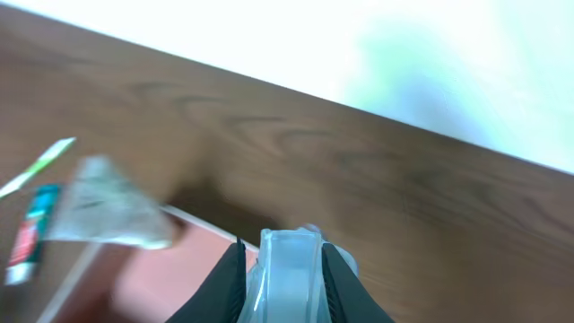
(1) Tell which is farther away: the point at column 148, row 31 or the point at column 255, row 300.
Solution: the point at column 148, row 31
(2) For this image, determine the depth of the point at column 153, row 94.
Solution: 54.6 centimeters
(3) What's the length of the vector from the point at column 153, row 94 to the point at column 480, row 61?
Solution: 52.0 centimeters
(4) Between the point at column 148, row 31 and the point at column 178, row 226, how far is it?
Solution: 36.9 centimeters
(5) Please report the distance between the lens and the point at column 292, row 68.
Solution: 48.7 centimeters
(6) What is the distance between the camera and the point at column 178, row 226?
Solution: 44.5 centimeters
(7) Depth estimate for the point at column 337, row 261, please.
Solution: 7.9 centimeters
